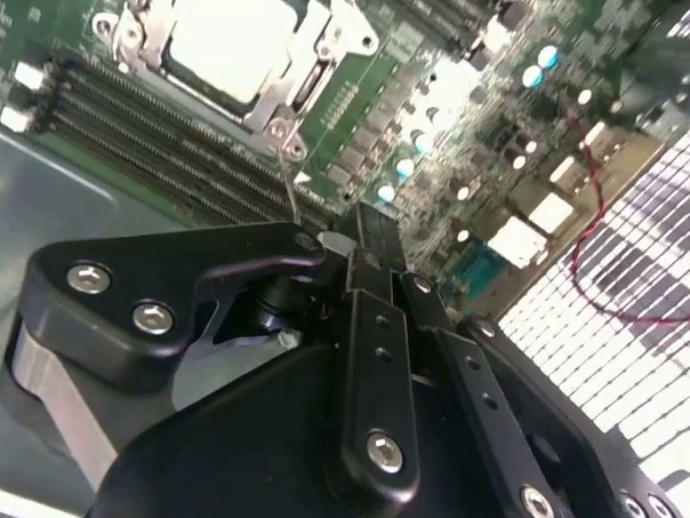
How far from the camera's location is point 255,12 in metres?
0.178

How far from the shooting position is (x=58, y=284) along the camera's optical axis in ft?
0.215

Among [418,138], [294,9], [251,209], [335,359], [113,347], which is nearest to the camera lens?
[113,347]

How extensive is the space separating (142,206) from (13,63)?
8.0cm

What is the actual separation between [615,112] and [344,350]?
188 millimetres

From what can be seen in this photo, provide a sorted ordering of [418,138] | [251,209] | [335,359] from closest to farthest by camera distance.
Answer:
[335,359]
[418,138]
[251,209]

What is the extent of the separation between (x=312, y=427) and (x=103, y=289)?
1.52 inches

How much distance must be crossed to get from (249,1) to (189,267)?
14.0 cm

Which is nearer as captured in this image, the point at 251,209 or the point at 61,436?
the point at 61,436

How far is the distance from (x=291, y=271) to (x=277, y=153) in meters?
0.121

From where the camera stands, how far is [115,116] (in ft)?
0.659

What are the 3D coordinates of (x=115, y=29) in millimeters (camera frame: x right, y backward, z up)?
(-96, -185, 96)

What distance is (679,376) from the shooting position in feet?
0.436

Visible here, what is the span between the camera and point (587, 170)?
0.204m

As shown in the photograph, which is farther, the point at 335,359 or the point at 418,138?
the point at 418,138

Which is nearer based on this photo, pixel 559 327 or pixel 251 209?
pixel 559 327

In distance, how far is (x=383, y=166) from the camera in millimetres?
217

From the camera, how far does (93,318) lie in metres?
0.064

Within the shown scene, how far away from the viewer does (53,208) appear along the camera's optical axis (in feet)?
0.675

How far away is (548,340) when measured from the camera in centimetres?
18.3

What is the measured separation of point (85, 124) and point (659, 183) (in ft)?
0.798

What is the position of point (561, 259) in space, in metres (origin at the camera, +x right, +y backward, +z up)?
(0.095, -0.200, 0.000)

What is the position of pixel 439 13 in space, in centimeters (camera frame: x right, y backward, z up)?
(3.9, -18.5, 10.2)
